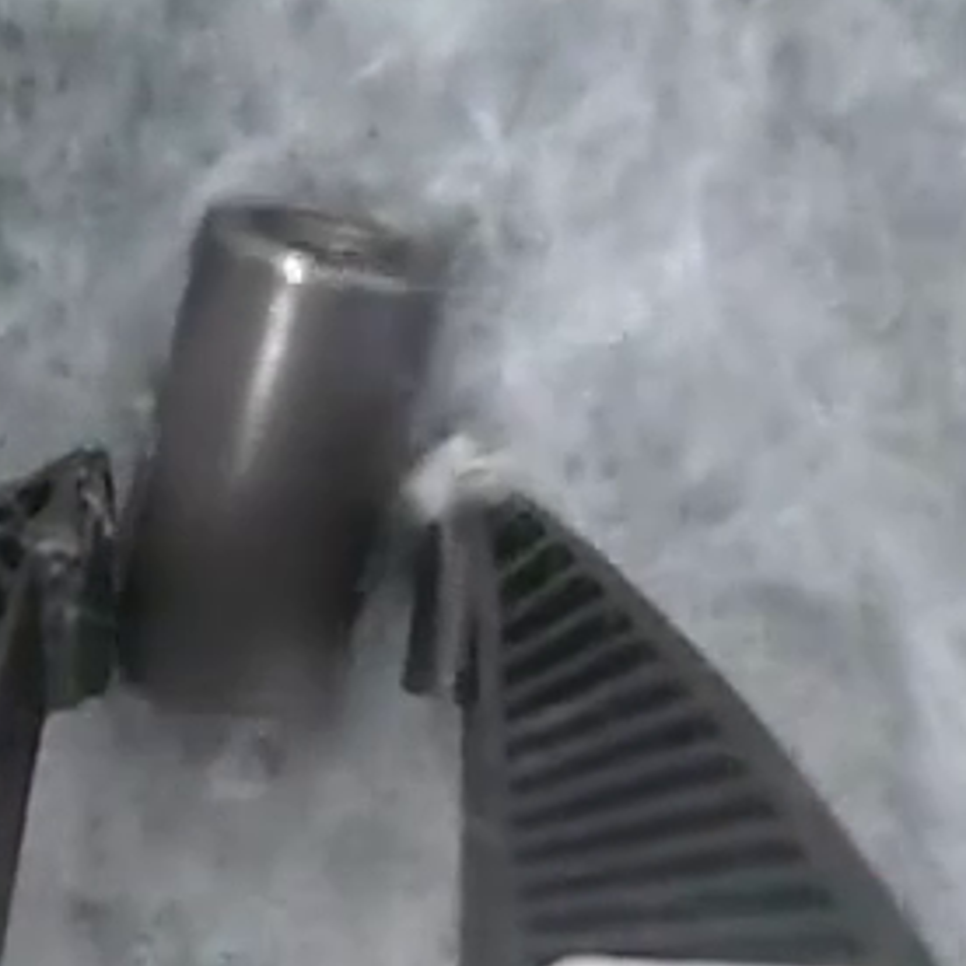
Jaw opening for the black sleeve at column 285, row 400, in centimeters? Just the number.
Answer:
1.9
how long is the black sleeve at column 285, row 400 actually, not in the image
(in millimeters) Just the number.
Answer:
40
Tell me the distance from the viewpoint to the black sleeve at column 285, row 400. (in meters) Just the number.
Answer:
0.117
